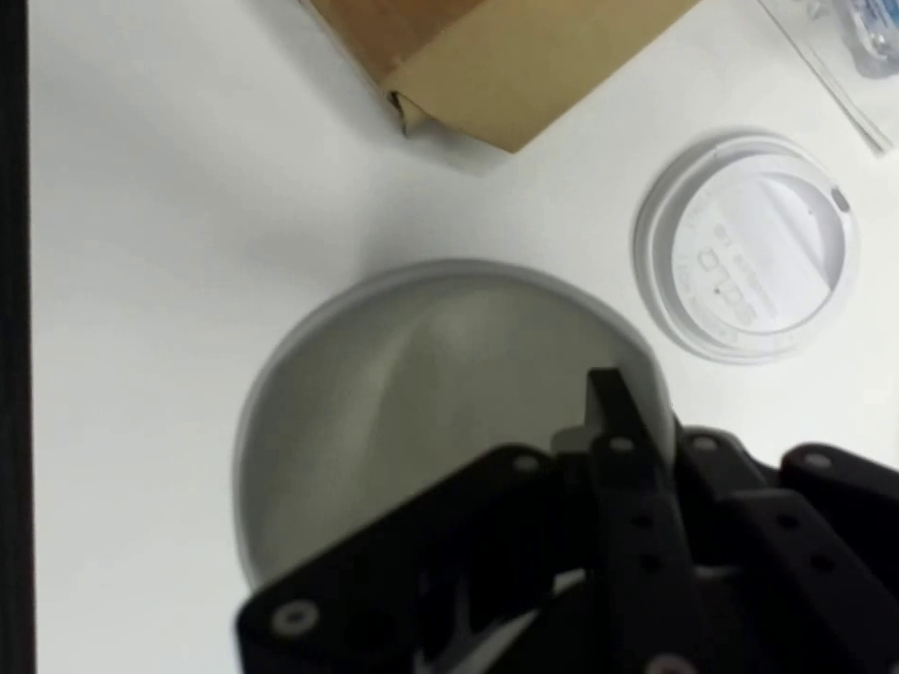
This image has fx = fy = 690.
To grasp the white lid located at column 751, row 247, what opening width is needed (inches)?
3.3 inches

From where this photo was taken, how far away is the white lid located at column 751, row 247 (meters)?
That's 0.264 meters.

